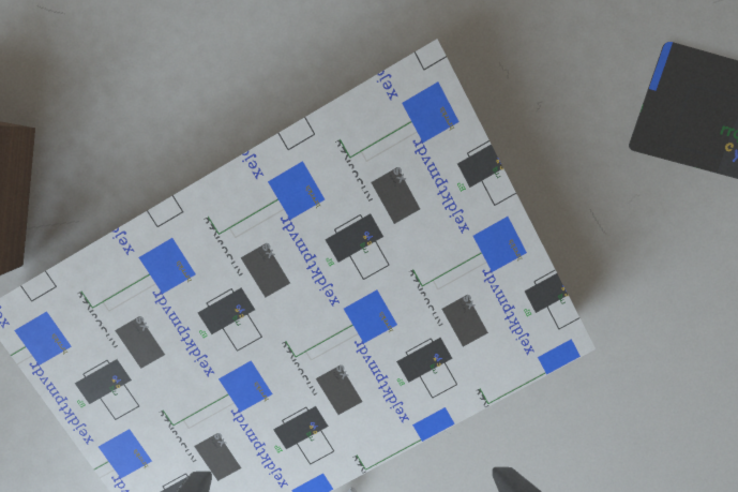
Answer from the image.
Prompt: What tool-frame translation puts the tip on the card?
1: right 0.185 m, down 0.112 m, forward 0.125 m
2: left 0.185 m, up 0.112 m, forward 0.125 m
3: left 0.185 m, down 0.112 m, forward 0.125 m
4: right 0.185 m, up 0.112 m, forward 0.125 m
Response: 4

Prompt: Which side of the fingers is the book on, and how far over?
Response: left 0.016 m

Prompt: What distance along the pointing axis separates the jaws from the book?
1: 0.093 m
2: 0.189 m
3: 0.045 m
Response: 1

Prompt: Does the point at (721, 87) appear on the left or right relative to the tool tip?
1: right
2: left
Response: 1

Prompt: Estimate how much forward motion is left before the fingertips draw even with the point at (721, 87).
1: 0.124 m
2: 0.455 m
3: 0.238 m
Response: 1

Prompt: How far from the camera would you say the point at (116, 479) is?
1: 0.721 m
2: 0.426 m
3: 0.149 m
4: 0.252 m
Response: 4

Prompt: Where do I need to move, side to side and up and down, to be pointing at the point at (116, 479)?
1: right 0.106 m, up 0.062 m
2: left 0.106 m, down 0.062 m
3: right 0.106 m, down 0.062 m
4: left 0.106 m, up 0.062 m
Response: 2

